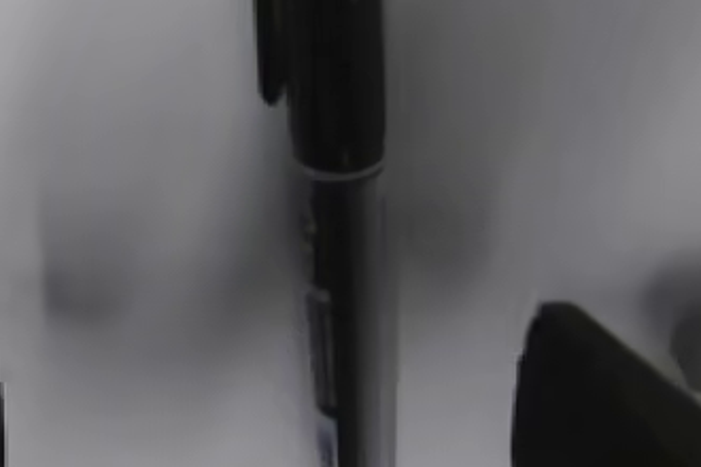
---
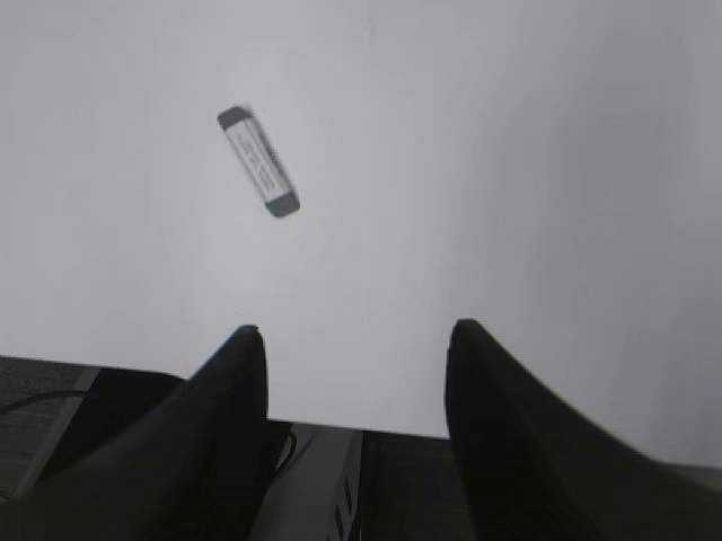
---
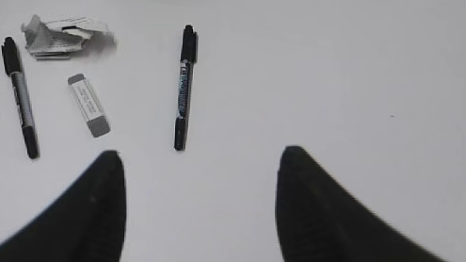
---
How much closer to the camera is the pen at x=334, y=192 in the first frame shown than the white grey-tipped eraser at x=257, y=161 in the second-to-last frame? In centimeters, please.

17.6 centimetres.

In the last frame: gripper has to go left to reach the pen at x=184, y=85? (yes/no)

Yes.

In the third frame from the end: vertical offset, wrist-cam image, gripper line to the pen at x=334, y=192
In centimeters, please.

2.2 centimetres up.

